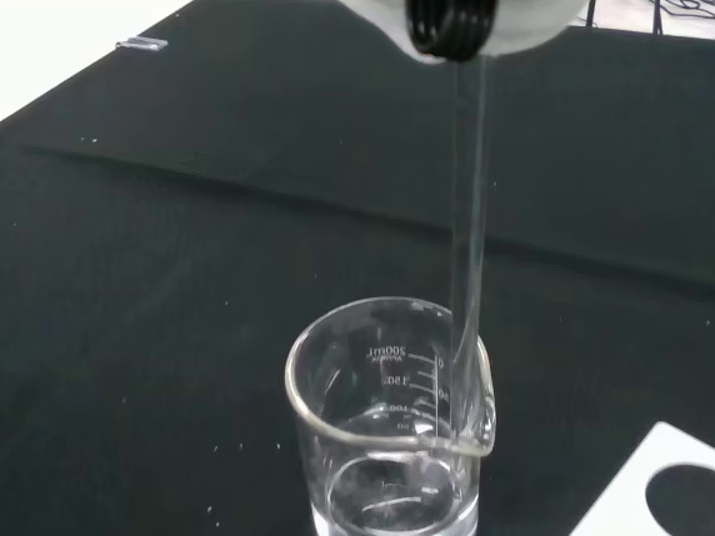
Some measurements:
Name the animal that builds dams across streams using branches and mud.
Beavers build dams across streams with branches and mud.
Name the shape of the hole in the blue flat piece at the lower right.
The piece is white; its hole looks round.
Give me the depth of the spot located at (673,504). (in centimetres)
~22.1 centimetres
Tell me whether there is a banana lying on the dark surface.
No, there is no banana on the dark surface.
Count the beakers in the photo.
One beaker.
